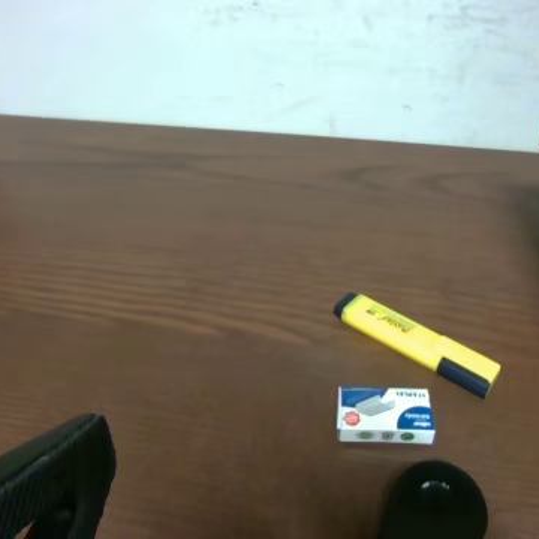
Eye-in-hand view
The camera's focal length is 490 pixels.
Question: Relative to where the hand is now, is the yellow highlighter located at (457, 364) left or right?
Answer: Right.

Question: What is the forward (approach-axis) distance from the jaw tips to the yellow highlighter located at (457, 364)?
Answer: About 6.8 inches.

